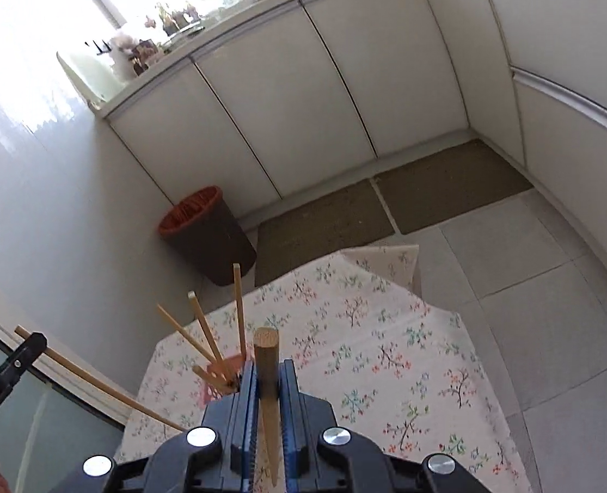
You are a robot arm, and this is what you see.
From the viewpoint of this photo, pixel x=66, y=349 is 20.0 in away.
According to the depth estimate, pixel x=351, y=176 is 50.7 in from the camera.
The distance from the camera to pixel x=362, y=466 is 2.4 in.
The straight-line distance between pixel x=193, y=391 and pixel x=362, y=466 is 22.1 in.
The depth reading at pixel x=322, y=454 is 2.7 in.
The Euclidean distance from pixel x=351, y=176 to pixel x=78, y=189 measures 38.1 in.
